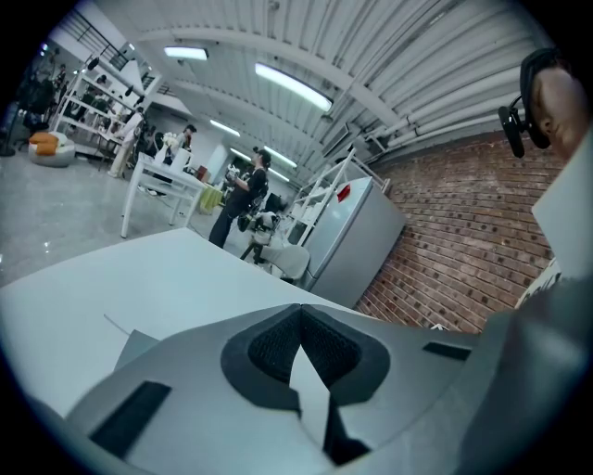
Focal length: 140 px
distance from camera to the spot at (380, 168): 198cm
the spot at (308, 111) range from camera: 223cm
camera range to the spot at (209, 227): 262cm
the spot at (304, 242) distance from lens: 151cm
